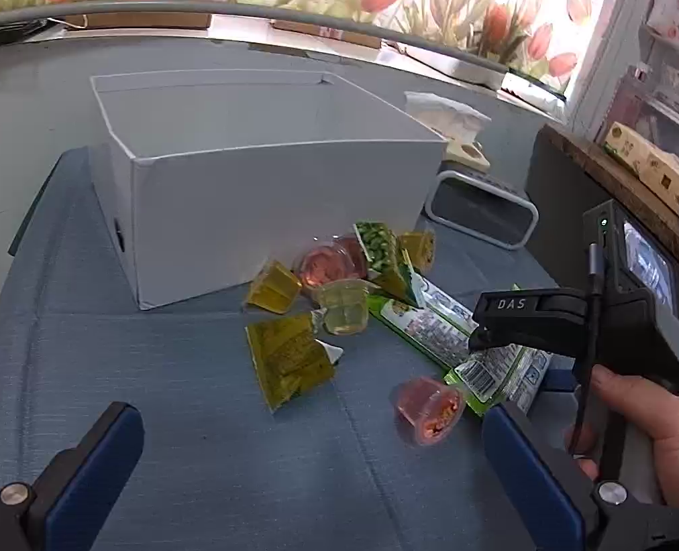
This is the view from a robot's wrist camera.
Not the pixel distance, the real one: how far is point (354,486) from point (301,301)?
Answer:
Around 6.1 inches.
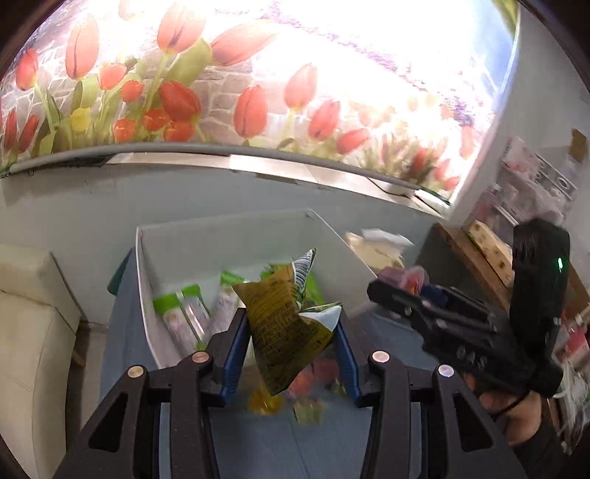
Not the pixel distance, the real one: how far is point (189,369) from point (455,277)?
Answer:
Around 53.2 inches.
